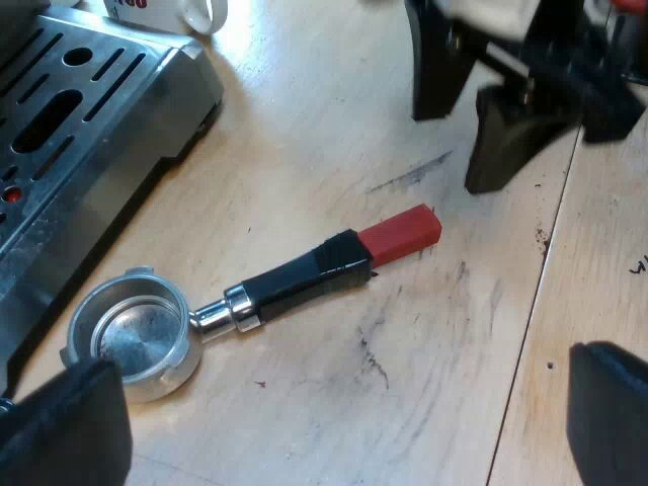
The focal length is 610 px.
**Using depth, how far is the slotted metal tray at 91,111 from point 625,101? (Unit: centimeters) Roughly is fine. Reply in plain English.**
The distance separating the slotted metal tray at 91,111 and point 625,101 is roughly 29 cm.

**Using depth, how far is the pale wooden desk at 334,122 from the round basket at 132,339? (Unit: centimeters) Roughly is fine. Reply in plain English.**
The distance separating the pale wooden desk at 334,122 and the round basket at 132,339 is roughly 21 cm.

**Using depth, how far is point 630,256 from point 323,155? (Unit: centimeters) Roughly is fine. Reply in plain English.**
The distance separating point 630,256 and point 323,155 is roughly 20 cm.

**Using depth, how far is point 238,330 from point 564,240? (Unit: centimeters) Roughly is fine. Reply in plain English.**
The distance separating point 238,330 and point 564,240 is roughly 20 cm.

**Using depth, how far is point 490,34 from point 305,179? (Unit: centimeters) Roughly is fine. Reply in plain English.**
The distance separating point 490,34 and point 305,179 is roughly 18 cm.

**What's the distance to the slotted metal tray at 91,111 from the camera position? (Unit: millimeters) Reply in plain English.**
The slotted metal tray at 91,111 is at a depth of 369 mm.

